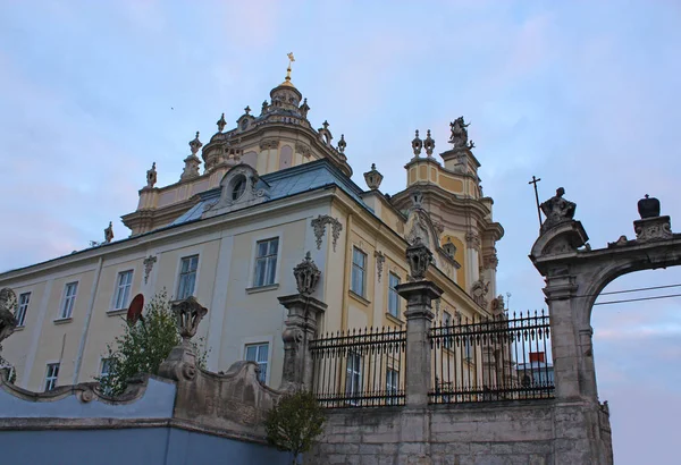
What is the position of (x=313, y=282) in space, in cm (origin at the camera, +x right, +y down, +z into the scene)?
(-76, 144, 1789)

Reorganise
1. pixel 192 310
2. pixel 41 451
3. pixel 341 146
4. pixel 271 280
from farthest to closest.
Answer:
pixel 341 146 → pixel 271 280 → pixel 192 310 → pixel 41 451

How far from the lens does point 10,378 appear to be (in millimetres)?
22391

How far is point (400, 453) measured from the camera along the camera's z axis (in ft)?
43.9

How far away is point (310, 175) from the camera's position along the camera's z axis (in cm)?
2350

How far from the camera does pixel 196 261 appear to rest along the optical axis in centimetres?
2244

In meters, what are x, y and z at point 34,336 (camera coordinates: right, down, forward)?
(-12.81, 4.35, 26.20)

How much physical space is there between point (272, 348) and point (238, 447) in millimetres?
4962

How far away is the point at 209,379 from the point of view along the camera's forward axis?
1345cm

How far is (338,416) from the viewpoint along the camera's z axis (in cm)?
1466

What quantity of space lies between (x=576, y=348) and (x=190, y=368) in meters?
7.79

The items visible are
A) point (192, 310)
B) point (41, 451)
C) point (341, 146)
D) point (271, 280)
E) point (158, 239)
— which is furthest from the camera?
point (341, 146)

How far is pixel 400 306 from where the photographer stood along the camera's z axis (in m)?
23.5

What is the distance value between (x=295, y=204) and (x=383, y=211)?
4.41 metres

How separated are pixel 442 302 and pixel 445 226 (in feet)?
36.6

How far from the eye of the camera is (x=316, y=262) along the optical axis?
19062mm

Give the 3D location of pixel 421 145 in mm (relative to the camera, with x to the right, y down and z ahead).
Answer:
(5081, -5436, 39156)

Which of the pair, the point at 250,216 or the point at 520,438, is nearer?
the point at 520,438

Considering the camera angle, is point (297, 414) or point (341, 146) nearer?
point (297, 414)

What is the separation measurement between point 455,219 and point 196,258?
65.8 ft

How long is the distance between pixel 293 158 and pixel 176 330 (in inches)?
781

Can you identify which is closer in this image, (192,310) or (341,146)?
(192,310)

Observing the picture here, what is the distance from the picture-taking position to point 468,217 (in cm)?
3834
